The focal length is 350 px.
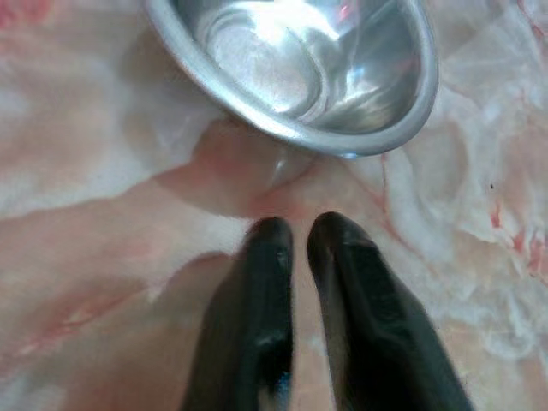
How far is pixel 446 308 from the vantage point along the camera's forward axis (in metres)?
0.167

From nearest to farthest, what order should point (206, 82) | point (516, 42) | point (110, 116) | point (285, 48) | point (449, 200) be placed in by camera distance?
point (206, 82)
point (110, 116)
point (285, 48)
point (449, 200)
point (516, 42)

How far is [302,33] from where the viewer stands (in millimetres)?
157

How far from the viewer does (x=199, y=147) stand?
0.128 meters

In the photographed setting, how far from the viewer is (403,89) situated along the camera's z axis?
140 millimetres

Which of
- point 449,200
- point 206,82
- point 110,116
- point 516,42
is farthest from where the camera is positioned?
point 516,42

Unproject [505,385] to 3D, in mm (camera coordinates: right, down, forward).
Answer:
(116, 93, 172)

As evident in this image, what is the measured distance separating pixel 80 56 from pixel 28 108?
0.026m

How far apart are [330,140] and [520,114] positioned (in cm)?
24.1

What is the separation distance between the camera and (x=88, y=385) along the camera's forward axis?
0.304 ft

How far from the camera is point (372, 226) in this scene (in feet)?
0.522

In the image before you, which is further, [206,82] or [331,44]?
[331,44]

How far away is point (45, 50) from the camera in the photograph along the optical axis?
0.112 metres

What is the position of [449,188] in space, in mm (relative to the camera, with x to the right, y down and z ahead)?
(99, -8, 196)

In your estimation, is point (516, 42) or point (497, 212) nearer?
point (497, 212)

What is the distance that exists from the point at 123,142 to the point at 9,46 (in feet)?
0.143

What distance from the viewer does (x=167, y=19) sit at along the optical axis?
91 millimetres

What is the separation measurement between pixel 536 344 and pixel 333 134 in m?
0.185

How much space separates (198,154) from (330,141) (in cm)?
4.9

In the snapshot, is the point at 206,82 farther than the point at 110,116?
No

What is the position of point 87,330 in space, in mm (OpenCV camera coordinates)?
(-53, 36, 96)

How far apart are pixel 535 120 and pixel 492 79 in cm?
5.6

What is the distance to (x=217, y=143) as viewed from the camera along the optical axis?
13.2 cm
